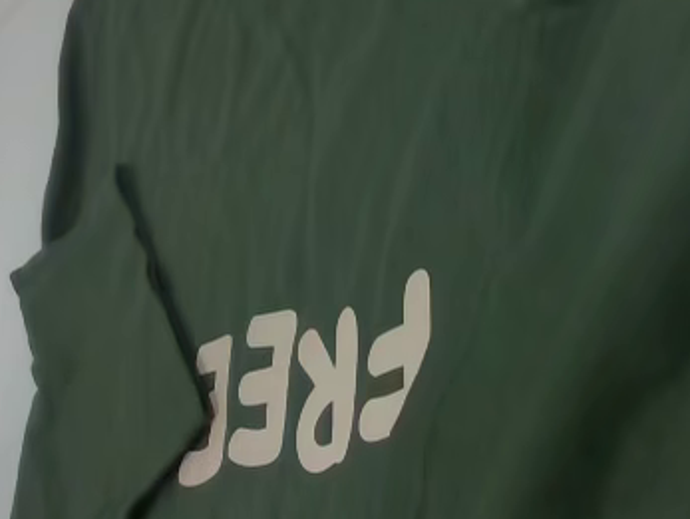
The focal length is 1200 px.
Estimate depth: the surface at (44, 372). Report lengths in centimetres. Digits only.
57.5
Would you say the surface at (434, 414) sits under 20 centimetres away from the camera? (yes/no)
no
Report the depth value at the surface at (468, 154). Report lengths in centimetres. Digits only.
33.8
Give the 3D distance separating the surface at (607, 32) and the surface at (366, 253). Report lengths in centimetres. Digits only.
11.2
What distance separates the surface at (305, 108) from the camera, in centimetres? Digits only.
43.4
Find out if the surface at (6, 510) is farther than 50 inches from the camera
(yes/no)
no
